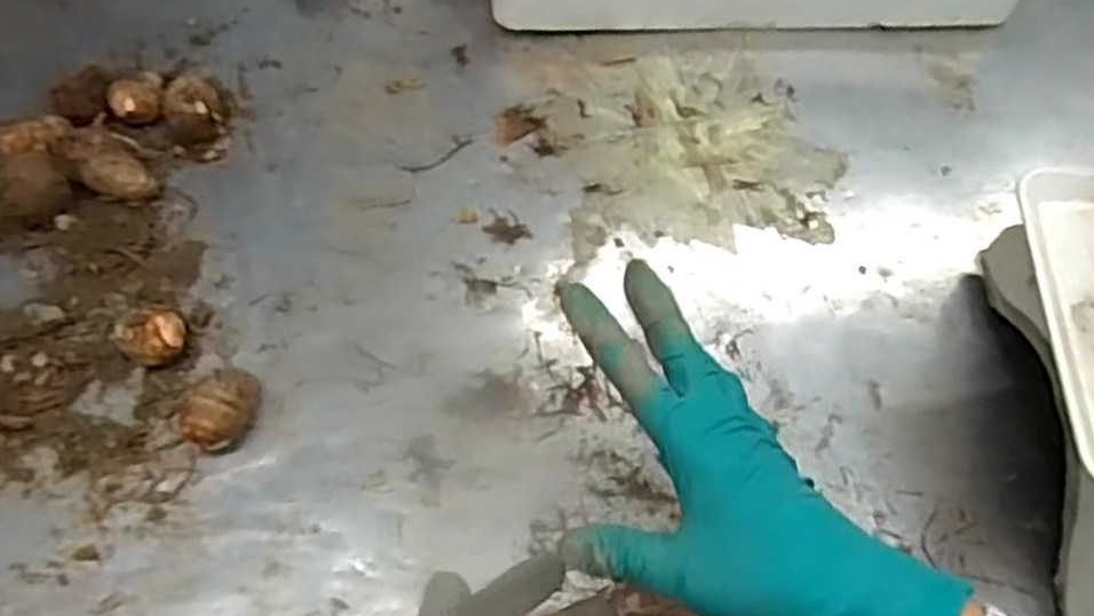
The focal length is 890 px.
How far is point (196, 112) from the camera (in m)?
0.652
